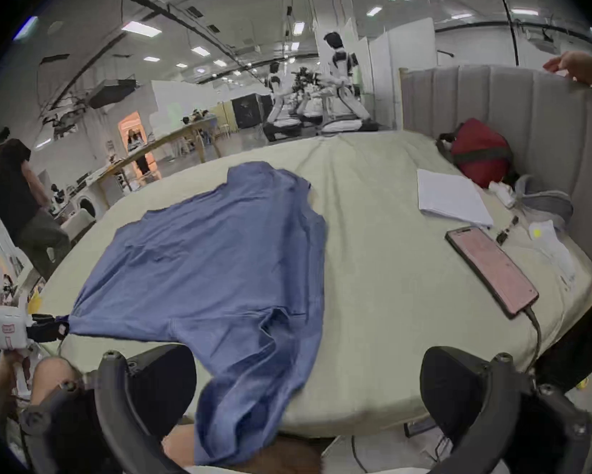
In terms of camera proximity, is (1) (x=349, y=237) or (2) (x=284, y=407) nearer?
(2) (x=284, y=407)

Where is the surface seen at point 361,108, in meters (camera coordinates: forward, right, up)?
(2.099, 0.767, 1.584)

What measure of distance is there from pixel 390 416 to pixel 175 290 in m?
0.31

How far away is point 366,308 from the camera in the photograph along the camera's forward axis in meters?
0.20

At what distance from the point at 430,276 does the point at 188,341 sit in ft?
0.97

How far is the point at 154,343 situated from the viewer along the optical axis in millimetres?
206

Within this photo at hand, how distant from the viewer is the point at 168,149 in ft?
18.80

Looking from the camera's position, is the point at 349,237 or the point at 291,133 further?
the point at 291,133

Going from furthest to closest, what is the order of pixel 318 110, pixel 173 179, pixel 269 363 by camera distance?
pixel 318 110 → pixel 173 179 → pixel 269 363

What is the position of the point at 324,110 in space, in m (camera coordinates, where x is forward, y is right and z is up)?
(3.880, 0.565, 2.753)

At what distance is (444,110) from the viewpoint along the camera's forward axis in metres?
0.54

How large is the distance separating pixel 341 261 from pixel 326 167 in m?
0.38

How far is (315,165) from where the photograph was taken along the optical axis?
1.963 feet

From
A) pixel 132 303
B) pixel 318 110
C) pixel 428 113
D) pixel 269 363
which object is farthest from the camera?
pixel 318 110

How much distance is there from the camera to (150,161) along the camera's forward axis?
600.8 cm

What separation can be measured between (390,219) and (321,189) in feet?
0.60

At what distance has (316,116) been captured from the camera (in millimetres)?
4204

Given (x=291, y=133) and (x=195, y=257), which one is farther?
(x=291, y=133)

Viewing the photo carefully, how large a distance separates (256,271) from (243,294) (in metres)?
0.04

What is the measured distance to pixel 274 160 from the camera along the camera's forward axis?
0.74m

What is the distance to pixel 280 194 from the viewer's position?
17.32 inches

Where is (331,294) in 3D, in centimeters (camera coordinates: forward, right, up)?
(21.9, 4.0, -6.5)

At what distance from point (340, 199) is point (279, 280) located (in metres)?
0.22
